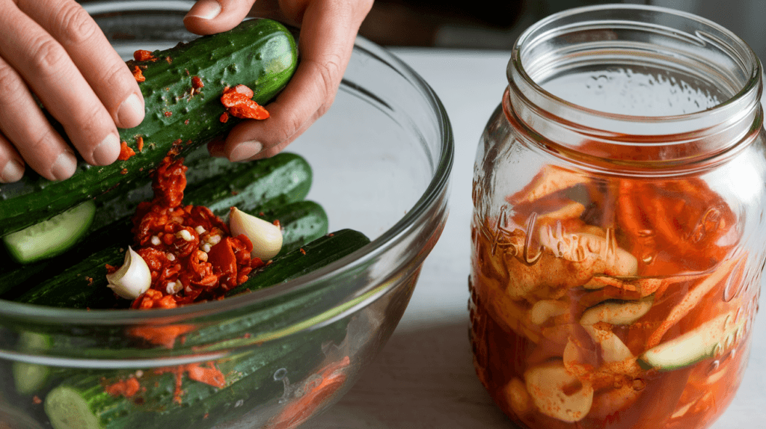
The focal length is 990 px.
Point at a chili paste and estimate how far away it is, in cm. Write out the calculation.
Location: (186, 245)
Edge pixels: (152, 173), (211, 299)
Size in pixels = √((211 - 152)² + (299 - 173)²) = 139 px
Actual size ≈ 5.8 cm
Depth = focal length × actual size / size in pixels = 990 × 5.8 / 139 = 41.3 cm
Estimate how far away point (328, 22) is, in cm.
43.9
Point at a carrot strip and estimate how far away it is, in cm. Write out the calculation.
Location: (691, 300)
Edge pixels: (646, 344), (737, 258)
Size in pixels = √((737 - 646)² + (344 - 258)²) = 125 px
Actual size ≈ 4.7 cm
Depth = focal length × actual size / size in pixels = 990 × 4.7 / 125 = 37.2 cm
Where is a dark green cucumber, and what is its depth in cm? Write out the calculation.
Location: (94, 270)
Edge pixels: (13, 300), (322, 212)
Size in pixels = √((322 - 13)² + (300 - 212)²) = 321 px
Actual size ≈ 13.4 cm
Depth = focal length × actual size / size in pixels = 990 × 13.4 / 321 = 41.3 cm
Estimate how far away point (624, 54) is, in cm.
44.2
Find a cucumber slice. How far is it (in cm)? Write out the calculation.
Location: (696, 344)
Edge pixels: (642, 365), (743, 323)
Size in pixels = √((743 - 642)² + (365 - 323)²) = 109 px
Actual size ≈ 4.2 cm
Depth = focal length × actual size / size in pixels = 990 × 4.2 / 109 = 38.1 cm
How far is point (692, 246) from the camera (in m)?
0.366
